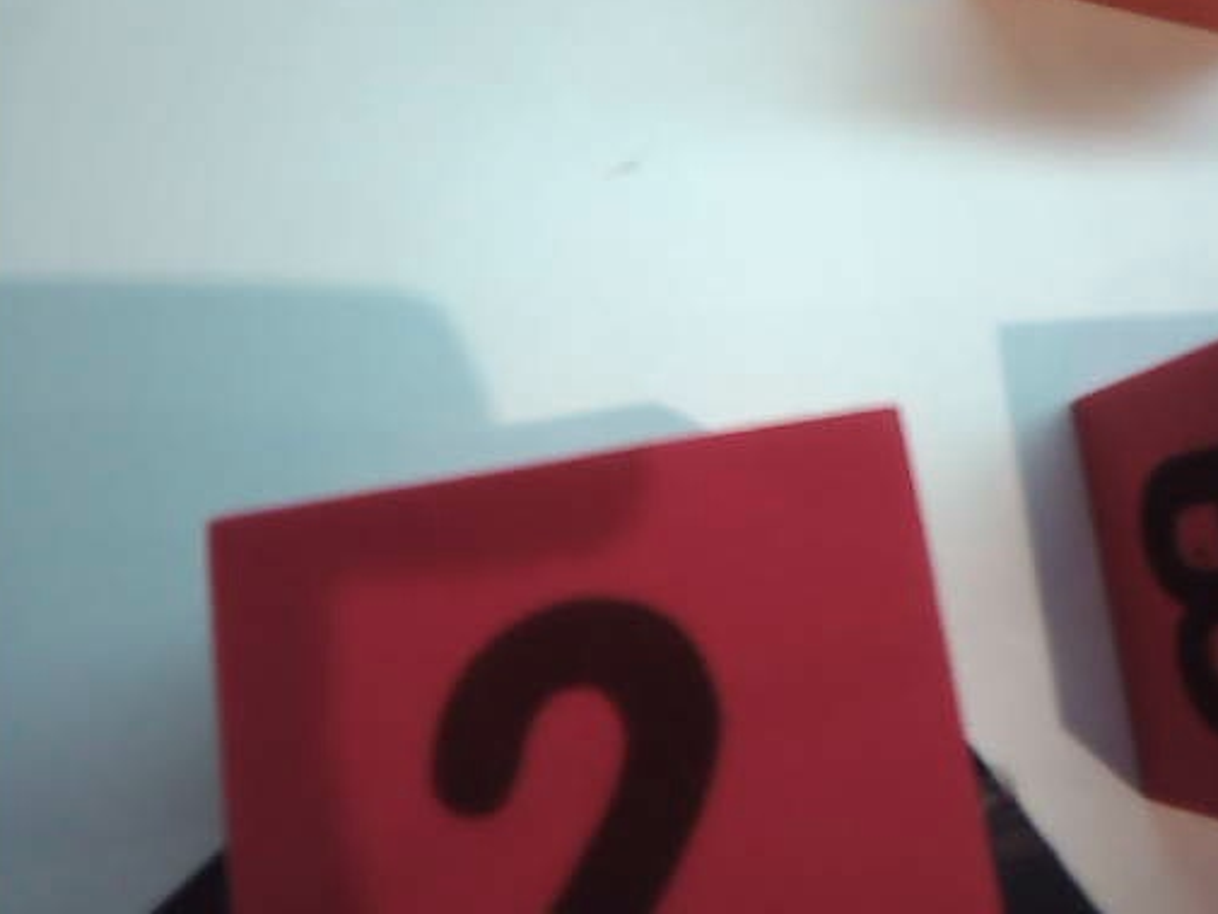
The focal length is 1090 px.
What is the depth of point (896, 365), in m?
0.143
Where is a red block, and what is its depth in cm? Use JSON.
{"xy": [640, 678], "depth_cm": 7.6}
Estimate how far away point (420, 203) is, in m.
0.136
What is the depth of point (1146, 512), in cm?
13.0
